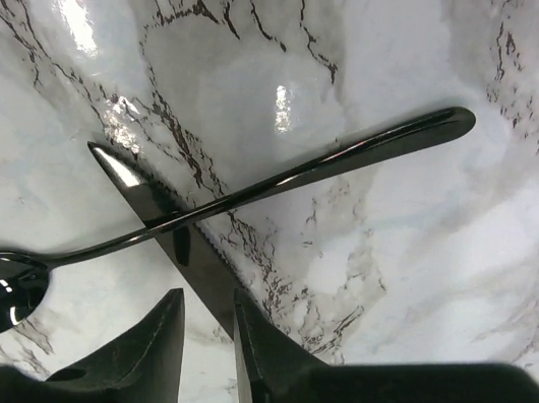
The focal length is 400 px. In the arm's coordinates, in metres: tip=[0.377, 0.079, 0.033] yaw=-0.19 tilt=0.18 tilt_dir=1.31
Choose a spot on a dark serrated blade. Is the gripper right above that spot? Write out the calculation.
Dark serrated blade: pixel (206, 271)
Where the gripper would land: (208, 271)
Error right in the image ~ -0.001 m
Error up in the image ~ 0.000 m
Image right, in the arm's axes = (cos(yaw), sin(yaw)) = (cos(-0.19), sin(-0.19)) = (0.982, -0.189)
Image up, in the arm's axes = (-sin(yaw), cos(yaw)) = (0.189, 0.982)
Move = error right * image right + error up * image up = -0.001 * (0.982, -0.189) + 0.000 * (0.189, 0.982) = (-0.001, 0.000) m
New position = tip + move = (0.377, 0.079) + (-0.001, 0.000) = (0.376, 0.079) m
Length of the move = sqrt((-0.001)**2 + 0.000**2) = 0.001 m
Lined up (within 0.02 m)? 0.001 < 0.02, so yes
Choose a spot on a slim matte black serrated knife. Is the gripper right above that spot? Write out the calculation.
Slim matte black serrated knife: pixel (188, 249)
Where the gripper would land: (208, 271)
Error right in the image ~ -0.007 m
Error up in the image ~ 0.012 m
Image right, in the arm's axes = (cos(yaw), sin(yaw)) = (cos(-0.19), sin(-0.19)) = (0.982, -0.189)
Image up, in the arm's axes = (-sin(yaw), cos(yaw)) = (0.189, 0.982)
Move = error right * image right + error up * image up = -0.007 * (0.982, -0.189) + 0.012 * (0.189, 0.982) = (-0.005, 0.013) m
New position = tip + move = (0.377, 0.079) + (-0.005, 0.013) = (0.372, 0.092) m
Length of the move = sqrt((-0.005)**2 + 0.013**2) = 0.014 m
Lined up (within 0.02 m)? 0.014 < 0.02, so yes
